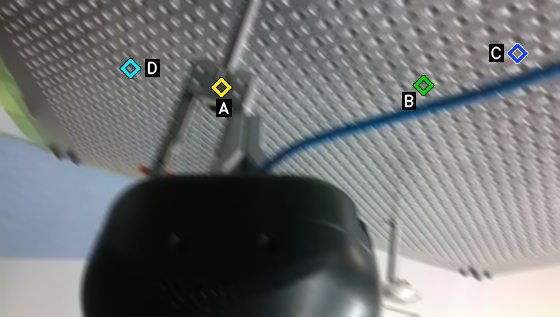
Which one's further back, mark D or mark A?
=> mark D
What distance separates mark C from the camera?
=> 27.9 cm
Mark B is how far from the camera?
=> 32.7 cm
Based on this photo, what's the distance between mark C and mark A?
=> 21.9 cm
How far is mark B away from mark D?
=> 27.8 cm
